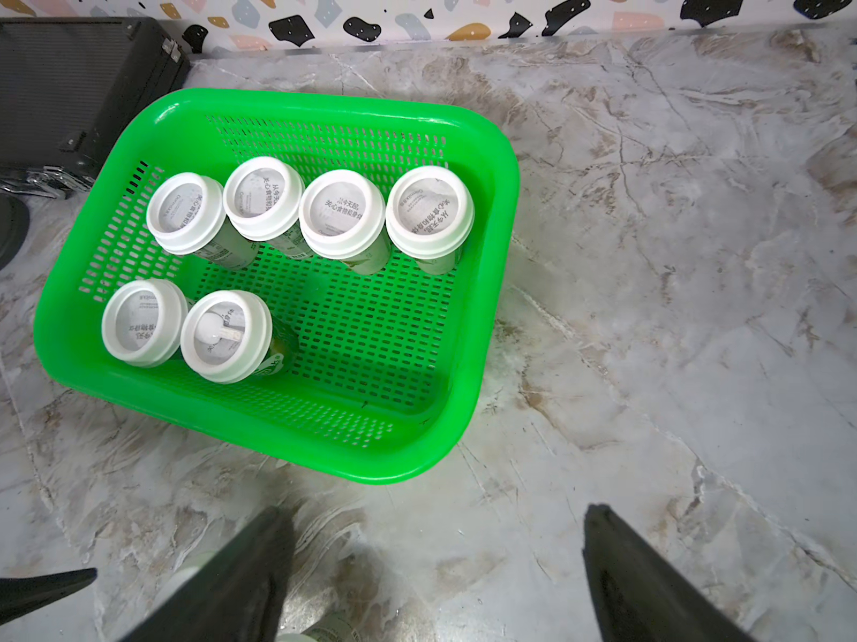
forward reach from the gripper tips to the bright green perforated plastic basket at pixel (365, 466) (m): 0.100
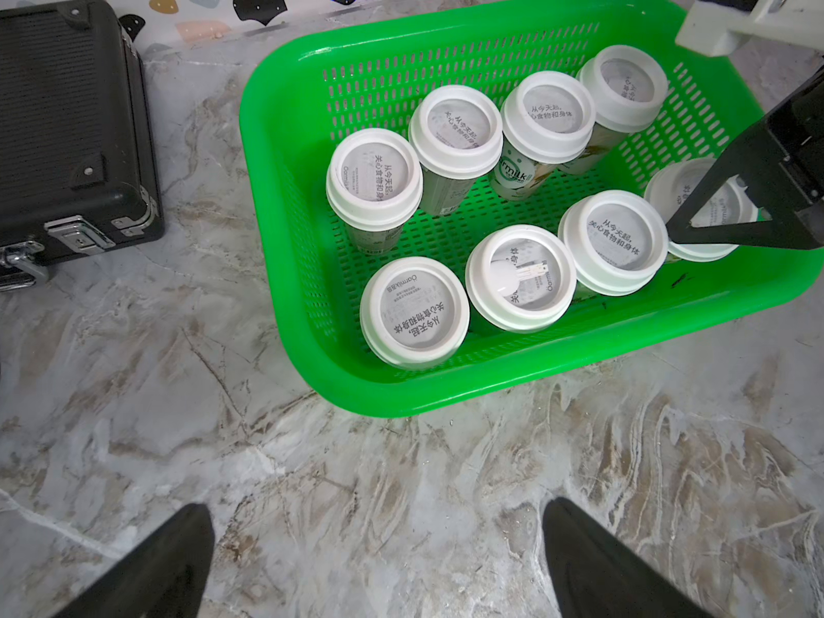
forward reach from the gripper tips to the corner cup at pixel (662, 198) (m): 0.196
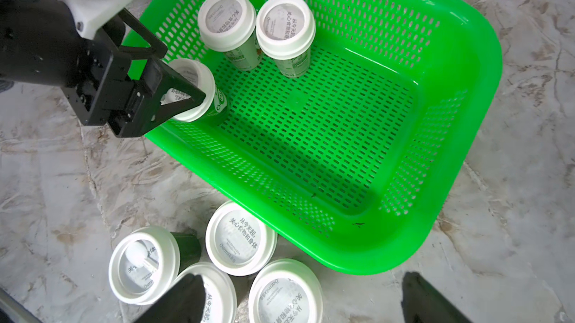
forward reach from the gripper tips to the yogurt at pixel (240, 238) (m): 0.117
